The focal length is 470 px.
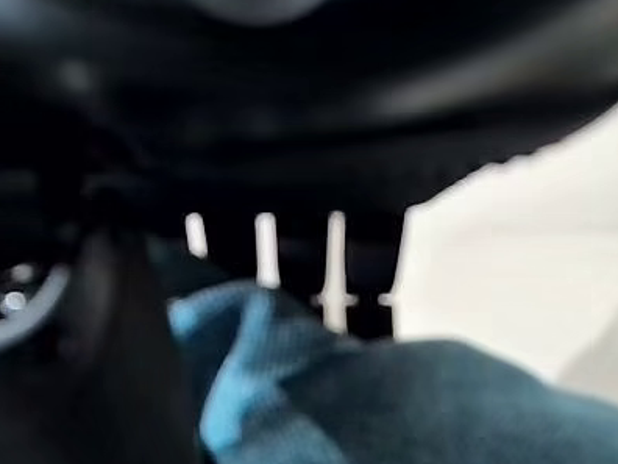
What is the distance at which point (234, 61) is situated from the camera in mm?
50

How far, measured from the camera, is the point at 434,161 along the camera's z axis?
0.228 feet

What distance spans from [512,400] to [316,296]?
2.03 inches

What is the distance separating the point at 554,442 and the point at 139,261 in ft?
0.276

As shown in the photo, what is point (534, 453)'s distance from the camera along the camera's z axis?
3.45 inches

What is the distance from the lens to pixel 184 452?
7.2cm

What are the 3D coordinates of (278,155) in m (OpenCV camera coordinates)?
(-0.004, -0.010, 0.063)

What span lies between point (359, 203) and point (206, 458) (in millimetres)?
58

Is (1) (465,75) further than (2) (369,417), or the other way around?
(2) (369,417)

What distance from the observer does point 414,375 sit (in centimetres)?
10.0

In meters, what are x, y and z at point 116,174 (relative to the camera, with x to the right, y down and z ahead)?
(-0.025, -0.007, 0.061)

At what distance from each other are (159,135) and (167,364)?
0.112ft

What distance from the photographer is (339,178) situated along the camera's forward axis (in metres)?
0.071

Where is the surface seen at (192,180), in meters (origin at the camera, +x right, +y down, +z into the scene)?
(-0.016, -0.007, 0.066)

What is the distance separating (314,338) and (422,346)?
2.6 cm

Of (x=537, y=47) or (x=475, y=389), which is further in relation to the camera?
(x=475, y=389)

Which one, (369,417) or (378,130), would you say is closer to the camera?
(378,130)

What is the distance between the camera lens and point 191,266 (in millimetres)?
108

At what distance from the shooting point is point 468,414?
0.093m

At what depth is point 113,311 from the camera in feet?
0.193
